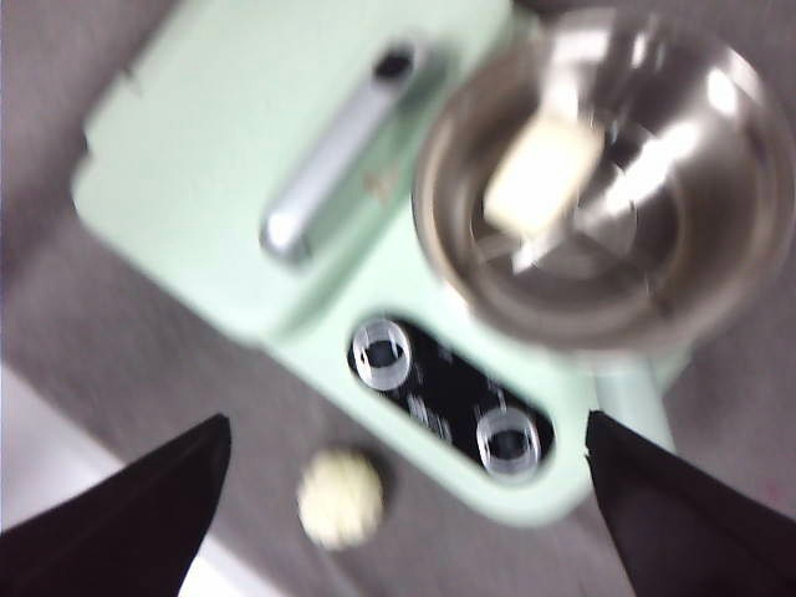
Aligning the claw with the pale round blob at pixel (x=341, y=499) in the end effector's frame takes 4.2 cm left and 17.6 cm down.
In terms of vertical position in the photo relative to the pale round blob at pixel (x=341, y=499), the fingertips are further up.
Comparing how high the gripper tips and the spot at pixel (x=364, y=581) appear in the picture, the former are higher.
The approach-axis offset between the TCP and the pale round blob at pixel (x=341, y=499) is 18.0 cm.
